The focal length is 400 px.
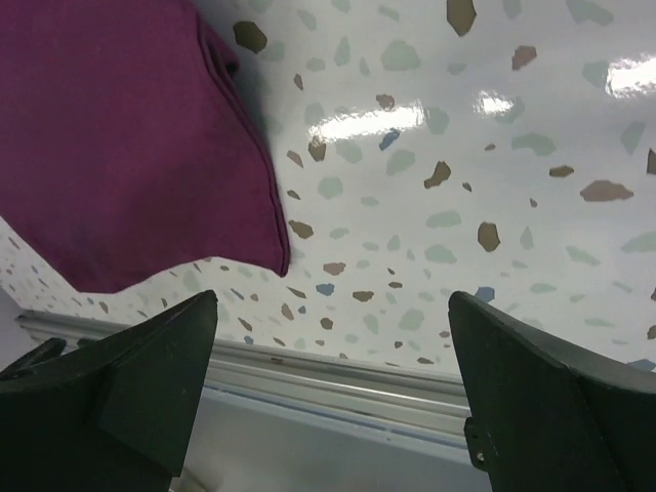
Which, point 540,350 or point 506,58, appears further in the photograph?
point 506,58

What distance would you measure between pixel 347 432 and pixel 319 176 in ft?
1.034

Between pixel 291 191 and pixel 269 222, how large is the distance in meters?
0.037

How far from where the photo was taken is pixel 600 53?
162 millimetres

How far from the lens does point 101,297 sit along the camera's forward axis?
20.49 inches

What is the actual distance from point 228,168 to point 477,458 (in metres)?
0.322

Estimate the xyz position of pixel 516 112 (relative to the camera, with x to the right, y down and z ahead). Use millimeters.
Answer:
(85, -66, 188)

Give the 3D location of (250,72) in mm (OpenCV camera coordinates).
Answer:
(-50, -105, 233)

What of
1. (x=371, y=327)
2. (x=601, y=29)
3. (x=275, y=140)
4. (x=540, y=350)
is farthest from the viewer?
(x=371, y=327)

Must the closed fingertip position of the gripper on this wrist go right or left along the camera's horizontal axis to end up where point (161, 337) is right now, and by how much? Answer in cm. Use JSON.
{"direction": "left", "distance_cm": 4.3}

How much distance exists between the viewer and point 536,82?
177 millimetres

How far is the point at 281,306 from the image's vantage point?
363 mm

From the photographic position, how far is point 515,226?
0.733 feet

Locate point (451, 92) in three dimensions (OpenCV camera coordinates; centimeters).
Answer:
(5.6, -7.7, 19.5)

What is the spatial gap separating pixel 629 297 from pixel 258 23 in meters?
0.252

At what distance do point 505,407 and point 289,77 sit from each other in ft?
0.648

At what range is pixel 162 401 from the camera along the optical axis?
0.337 feet

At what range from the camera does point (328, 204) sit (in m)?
0.269

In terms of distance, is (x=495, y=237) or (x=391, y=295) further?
(x=391, y=295)

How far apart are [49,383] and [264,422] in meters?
0.514

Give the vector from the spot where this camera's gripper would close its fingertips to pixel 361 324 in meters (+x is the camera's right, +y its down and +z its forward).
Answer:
(0.022, 0.041, 0.182)

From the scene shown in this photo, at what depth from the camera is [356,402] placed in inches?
16.02

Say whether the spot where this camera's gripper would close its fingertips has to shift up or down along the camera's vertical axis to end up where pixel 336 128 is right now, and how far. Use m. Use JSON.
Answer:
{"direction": "up", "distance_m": 0.089}

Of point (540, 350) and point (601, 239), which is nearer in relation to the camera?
point (540, 350)

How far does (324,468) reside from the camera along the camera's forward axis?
54.7cm

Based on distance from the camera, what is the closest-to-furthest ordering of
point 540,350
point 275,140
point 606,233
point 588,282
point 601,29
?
point 540,350, point 601,29, point 606,233, point 588,282, point 275,140

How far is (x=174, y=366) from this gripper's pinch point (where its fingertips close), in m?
0.060
